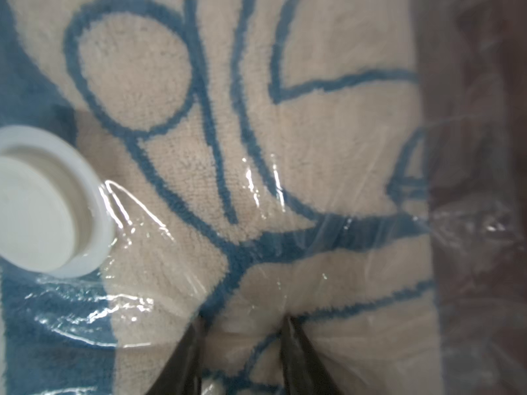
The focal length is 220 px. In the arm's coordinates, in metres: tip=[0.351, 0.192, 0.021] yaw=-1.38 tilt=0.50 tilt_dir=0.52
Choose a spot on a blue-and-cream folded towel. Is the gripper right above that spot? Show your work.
Blue-and-cream folded towel: pixel (310, 137)
Going straight down, the gripper lands at: (244, 325)
Error right in the image ≈ 0.025 m
Error up in the image ≈ 0.072 m
Image right, in the arm's axes = (cos(yaw), sin(yaw)) = (cos(-1.38), sin(-1.38)) = (0.190, -0.982)
Image up, in the arm's axes = (-sin(yaw), cos(yaw)) = (0.982, 0.190)
Move = error right · image right + error up · image up = 0.025 · (0.190, -0.982) + 0.072 · (0.982, 0.190) = (0.075, -0.011) m
Goal = tip + move = (0.351, 0.192) + (0.075, -0.011) = (0.426, 0.181) m
Distance to move = √(0.075² + (-0.011)²) = 0.076 m
Lined up (within 0.02 m)? 0.076 ≥ 0.02, so no
